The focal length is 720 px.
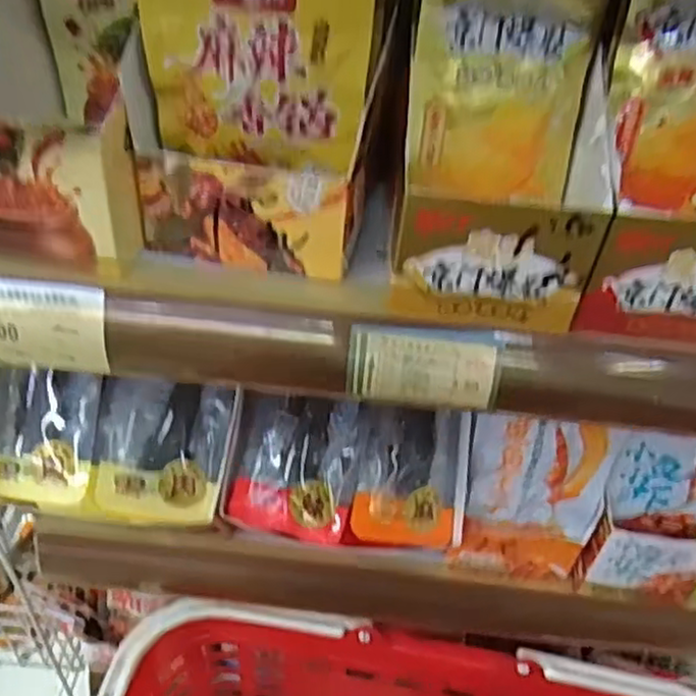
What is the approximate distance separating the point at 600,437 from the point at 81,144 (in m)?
0.30

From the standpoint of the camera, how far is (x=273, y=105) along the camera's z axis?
1.054 feet

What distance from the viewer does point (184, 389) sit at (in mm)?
413

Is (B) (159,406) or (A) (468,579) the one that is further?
(A) (468,579)

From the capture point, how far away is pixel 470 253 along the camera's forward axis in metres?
0.31

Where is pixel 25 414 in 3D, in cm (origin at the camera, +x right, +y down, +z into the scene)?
(-19.0, 4.0, 41.7)

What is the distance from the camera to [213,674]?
1.849 feet

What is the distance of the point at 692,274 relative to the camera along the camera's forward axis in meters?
0.31

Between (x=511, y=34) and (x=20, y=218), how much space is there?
223mm

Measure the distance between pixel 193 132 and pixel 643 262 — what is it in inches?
8.03

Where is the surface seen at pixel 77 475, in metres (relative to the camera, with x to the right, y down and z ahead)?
(-0.152, 0.072, 0.393)

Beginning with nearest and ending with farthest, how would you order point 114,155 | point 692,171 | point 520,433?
point 114,155, point 692,171, point 520,433

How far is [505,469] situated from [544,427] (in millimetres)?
34

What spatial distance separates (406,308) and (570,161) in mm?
108

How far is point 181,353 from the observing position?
0.35 m

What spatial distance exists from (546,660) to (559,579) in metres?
0.07

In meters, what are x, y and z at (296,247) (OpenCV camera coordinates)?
(-0.024, -0.043, 0.335)

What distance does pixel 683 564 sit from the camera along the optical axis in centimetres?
42.2

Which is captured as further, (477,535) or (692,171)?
(477,535)

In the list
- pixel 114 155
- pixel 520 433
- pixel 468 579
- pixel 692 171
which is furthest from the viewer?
pixel 468 579

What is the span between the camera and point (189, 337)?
0.35 metres

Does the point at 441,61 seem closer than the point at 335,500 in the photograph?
Yes

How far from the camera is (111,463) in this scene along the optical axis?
1.264ft
